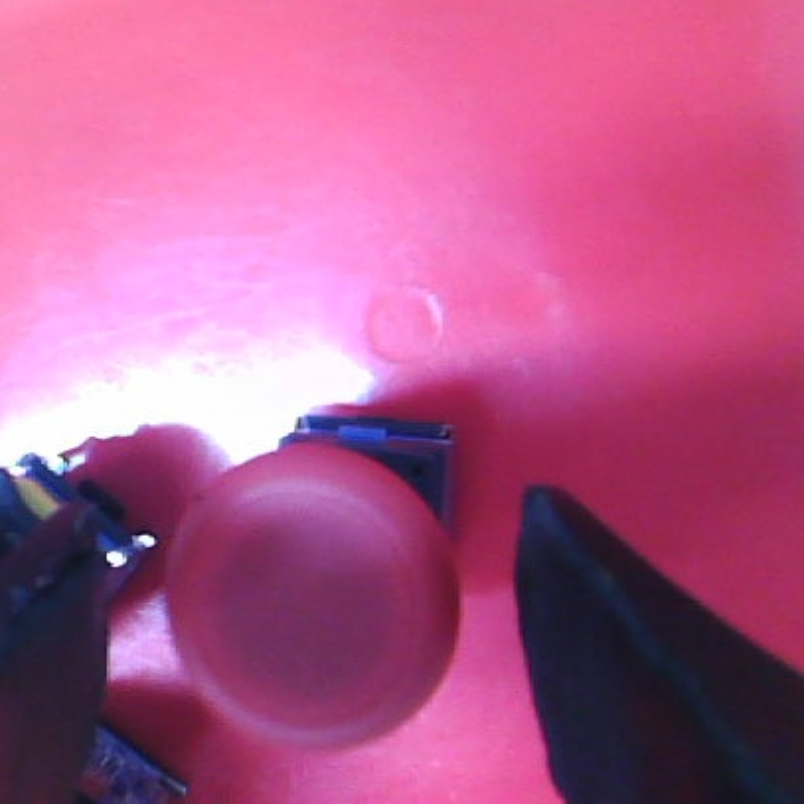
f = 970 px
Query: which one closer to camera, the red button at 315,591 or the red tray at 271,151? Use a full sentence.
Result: From the camera's viewpoint, the closer of the red button at 315,591 and the red tray at 271,151 is the red button.
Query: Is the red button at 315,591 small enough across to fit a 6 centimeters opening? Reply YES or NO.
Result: YES
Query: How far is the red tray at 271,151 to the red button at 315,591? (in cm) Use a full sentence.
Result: The real-world distance between the red tray at 271,151 and the red button at 315,591 is approximately 10.7 centimeters.
